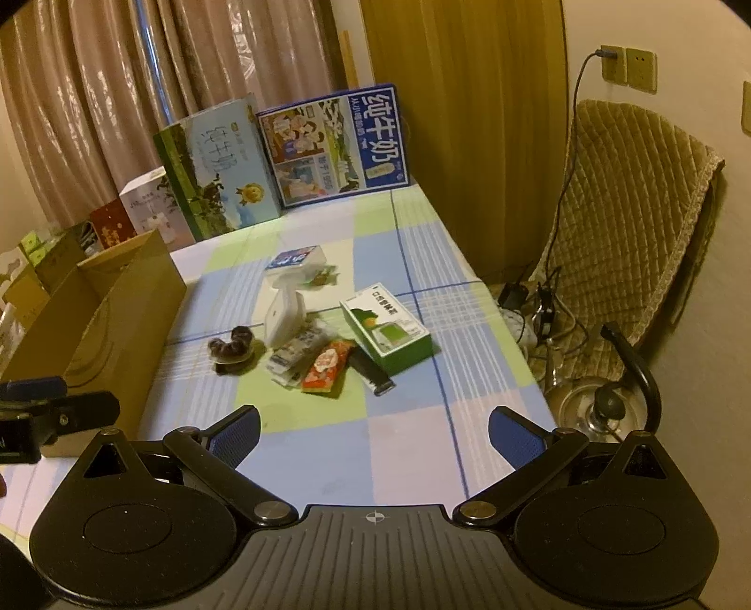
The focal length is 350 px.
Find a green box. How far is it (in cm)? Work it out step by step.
Location: (392, 335)
Edges: (362, 344), (409, 313)
Size in the image = sqrt((409 - 362)^2 + (344 - 313)^2) = 56 px
Physical size: about 6.1 cm
Depth = focal length * physical size / size in the image = 350 * 6.1 / 56 = 38.1 cm
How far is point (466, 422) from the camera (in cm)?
30.5
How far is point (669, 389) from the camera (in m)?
0.58
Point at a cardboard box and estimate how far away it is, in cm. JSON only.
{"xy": [147, 198], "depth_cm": 60.6}
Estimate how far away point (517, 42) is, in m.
0.58
